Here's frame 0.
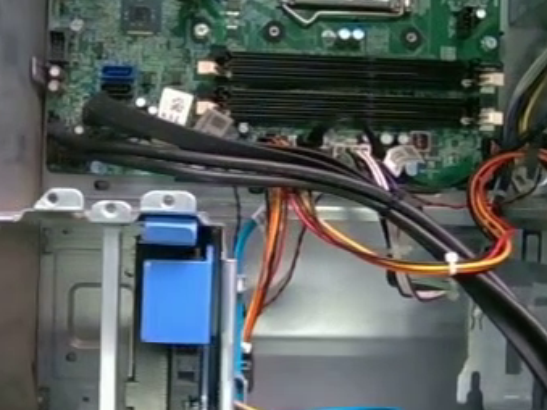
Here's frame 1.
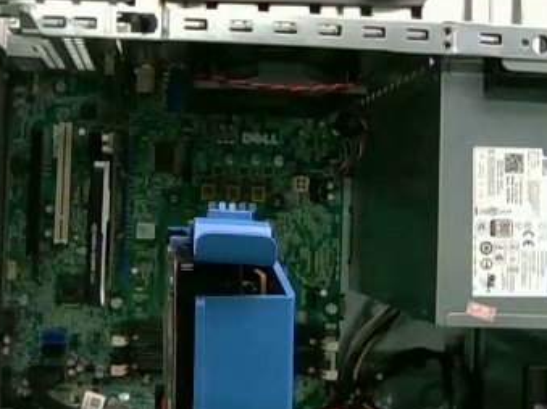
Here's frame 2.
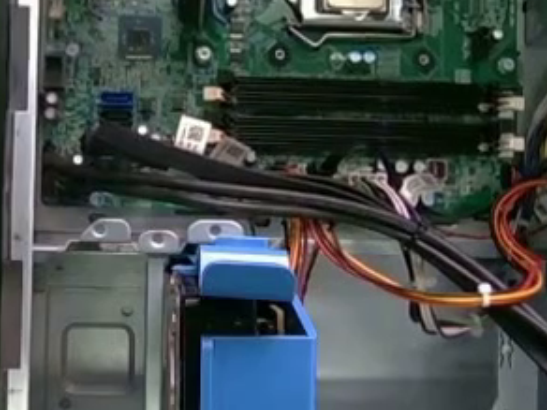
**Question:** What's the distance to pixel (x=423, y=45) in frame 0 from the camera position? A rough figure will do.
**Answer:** 35 cm

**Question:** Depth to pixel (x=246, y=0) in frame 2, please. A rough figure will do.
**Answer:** 38 cm

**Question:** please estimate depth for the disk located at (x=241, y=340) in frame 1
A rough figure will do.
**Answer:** 12 cm

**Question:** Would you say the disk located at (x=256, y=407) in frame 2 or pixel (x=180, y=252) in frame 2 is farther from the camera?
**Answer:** Pixel (x=180, y=252) in frame 2

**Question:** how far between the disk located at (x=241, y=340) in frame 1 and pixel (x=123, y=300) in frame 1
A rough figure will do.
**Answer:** 35 cm

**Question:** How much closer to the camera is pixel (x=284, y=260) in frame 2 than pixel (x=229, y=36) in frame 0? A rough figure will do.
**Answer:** 21 cm

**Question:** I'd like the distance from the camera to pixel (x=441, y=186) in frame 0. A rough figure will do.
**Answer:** 35 cm

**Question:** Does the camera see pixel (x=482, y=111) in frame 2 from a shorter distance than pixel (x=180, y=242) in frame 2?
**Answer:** No

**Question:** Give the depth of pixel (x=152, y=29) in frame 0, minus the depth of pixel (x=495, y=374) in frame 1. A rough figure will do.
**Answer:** -14 cm

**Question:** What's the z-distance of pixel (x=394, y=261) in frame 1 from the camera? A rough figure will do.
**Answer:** 40 cm

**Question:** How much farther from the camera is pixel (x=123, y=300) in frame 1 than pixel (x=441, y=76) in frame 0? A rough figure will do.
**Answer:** 10 cm

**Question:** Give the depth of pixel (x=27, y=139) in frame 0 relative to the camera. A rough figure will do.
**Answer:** 31 cm

